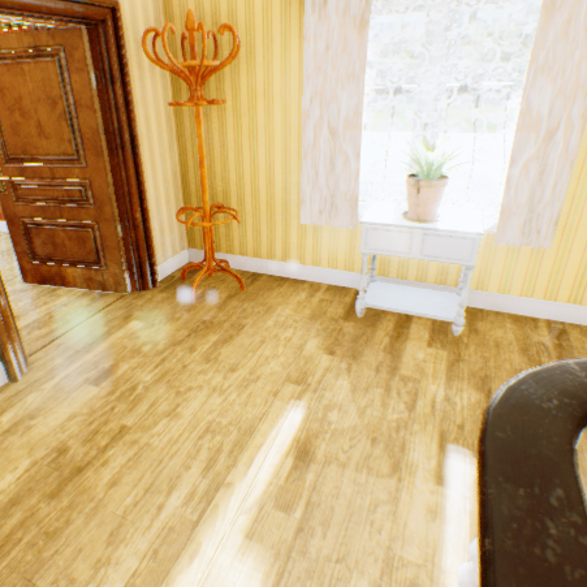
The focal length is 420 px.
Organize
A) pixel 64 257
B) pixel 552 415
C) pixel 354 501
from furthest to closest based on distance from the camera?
pixel 64 257 → pixel 354 501 → pixel 552 415

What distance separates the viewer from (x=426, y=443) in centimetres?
242

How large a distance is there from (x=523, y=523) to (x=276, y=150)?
3586 mm

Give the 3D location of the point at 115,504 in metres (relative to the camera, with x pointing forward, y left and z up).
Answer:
(1.97, 0.87, -1.02)

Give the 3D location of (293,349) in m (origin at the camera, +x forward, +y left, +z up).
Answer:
(3.17, 0.02, -0.42)

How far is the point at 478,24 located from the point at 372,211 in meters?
72.2

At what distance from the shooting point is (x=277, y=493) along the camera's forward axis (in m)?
2.08

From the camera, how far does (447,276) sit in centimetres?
378

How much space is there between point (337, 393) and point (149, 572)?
145 centimetres

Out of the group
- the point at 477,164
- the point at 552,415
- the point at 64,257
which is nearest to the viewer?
the point at 552,415

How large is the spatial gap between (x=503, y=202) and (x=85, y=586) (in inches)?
135

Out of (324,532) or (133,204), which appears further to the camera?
(133,204)

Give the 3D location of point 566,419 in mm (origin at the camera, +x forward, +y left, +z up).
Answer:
(807, -477, -221)

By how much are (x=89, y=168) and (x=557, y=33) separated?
3518 millimetres

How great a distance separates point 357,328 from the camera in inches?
136

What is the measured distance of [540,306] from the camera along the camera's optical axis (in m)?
3.62

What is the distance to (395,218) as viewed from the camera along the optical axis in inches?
127

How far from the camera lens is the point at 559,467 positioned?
711 millimetres

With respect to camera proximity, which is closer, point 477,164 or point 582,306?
point 582,306

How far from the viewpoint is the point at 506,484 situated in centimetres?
68

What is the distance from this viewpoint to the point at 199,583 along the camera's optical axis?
170 centimetres

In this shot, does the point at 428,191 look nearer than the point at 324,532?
No

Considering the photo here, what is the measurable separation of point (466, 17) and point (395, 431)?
73.8 m
